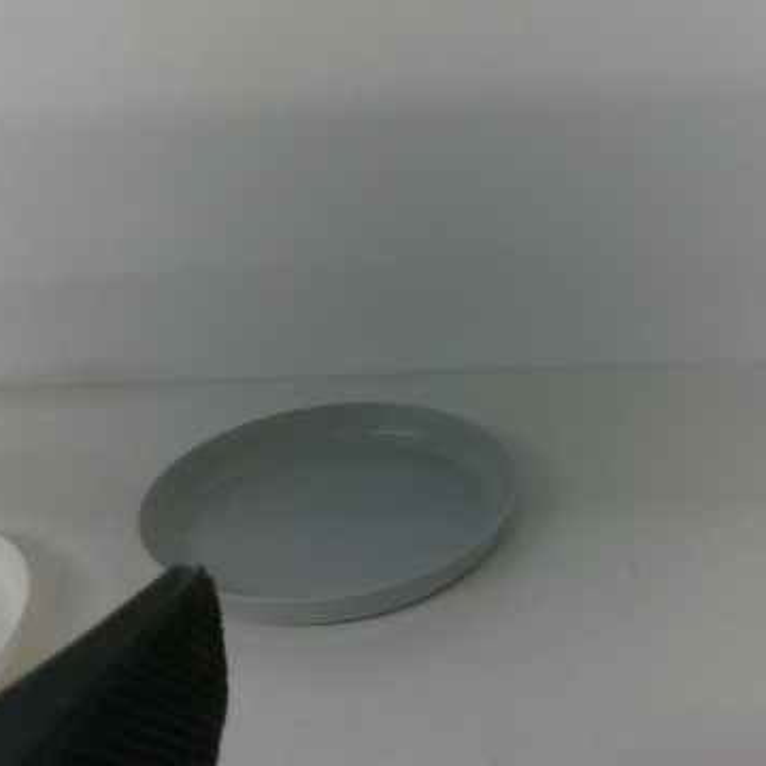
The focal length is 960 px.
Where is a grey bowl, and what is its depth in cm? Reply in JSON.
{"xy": [339, 507], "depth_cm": 49.5}
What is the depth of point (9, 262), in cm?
64.3
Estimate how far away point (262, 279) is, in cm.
64.3
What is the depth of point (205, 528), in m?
0.478
